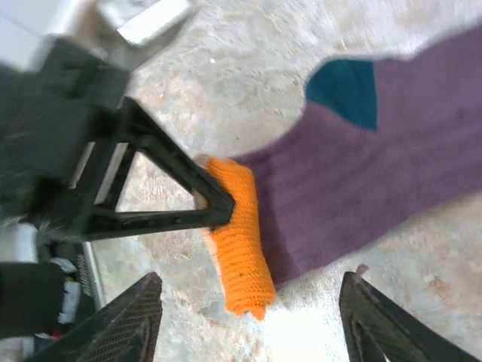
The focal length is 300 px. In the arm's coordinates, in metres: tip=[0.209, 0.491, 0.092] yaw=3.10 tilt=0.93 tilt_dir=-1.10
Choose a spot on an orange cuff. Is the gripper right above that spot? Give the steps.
Orange cuff: pixel (239, 249)
Going straight down, the gripper lands at: (334, 284)
Offset right in the image ~ -0.039 m
Offset up in the image ~ 0.018 m
Image right, in the arm's axes = (cos(yaw), sin(yaw)) = (cos(3.10), sin(3.10)) = (-0.999, 0.042)
Image up, in the arm's axes = (-sin(yaw), cos(yaw)) = (-0.042, -0.999)
Move = offset right * image right + offset up * image up = -0.039 * (-0.999, 0.042) + 0.018 * (-0.042, -0.999) = (0.038, -0.020) m
New position = tip + move = (0.209, 0.491) + (0.038, -0.020) = (0.247, 0.471) m
Distance to move = sqrt(0.038**2 + (-0.020)**2) = 0.043 m
Lined up (within 0.02 m)? 0.043 >= 0.02, so no
